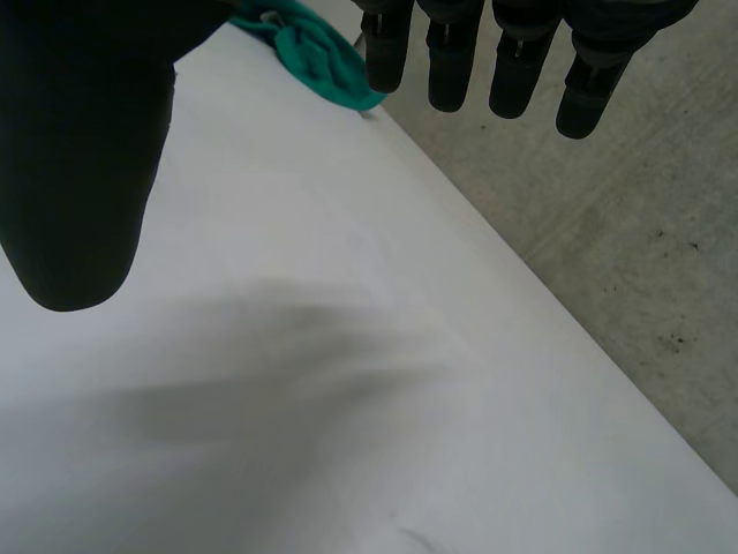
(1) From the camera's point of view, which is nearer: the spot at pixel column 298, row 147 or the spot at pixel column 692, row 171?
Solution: The spot at pixel column 298, row 147.
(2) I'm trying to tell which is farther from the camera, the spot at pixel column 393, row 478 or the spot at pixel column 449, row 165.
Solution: The spot at pixel column 449, row 165.
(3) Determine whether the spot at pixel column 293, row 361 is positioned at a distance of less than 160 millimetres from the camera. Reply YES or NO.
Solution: NO.
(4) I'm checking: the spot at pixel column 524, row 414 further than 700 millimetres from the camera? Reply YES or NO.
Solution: NO.
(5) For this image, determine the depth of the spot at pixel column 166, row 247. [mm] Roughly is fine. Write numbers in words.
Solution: Two hundred twelve millimetres.
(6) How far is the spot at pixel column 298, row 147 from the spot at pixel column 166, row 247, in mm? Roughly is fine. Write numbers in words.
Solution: Two hundred twenty-five millimetres.
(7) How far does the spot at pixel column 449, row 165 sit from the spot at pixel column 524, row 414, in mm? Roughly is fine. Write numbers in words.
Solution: Five hundred twenty millimetres.
